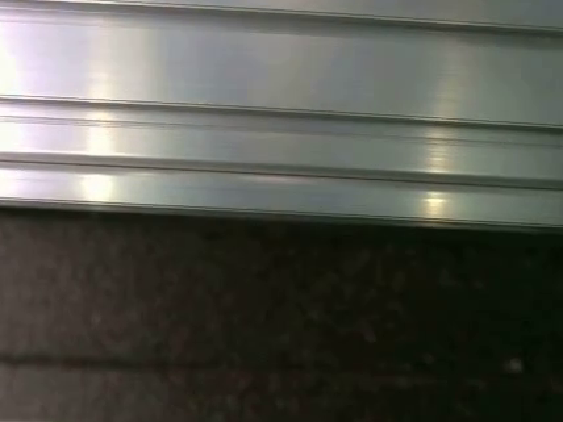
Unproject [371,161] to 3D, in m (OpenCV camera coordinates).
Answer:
(0.036, -0.020, 0.213)

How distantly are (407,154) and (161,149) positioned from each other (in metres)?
0.10

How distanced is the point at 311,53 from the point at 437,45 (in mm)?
51

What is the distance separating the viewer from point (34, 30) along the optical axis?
202mm

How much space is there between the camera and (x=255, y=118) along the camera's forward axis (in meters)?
0.21

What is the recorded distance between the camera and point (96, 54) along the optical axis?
203 millimetres

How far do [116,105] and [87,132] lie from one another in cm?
1.6

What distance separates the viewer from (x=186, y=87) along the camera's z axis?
8.10 inches

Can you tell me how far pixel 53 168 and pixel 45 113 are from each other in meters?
0.02

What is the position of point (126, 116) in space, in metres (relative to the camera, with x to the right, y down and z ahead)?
(-0.062, -0.038, 0.206)

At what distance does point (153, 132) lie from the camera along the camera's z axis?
20.7 cm

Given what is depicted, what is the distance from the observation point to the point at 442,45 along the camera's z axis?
21.4cm

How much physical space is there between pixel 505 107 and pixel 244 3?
112 millimetres

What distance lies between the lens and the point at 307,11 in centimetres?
21.0

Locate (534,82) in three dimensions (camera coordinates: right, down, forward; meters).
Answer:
(0.101, -0.051, 0.216)

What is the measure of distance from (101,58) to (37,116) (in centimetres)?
3.5

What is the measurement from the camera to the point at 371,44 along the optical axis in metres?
0.21

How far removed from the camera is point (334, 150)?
211 mm
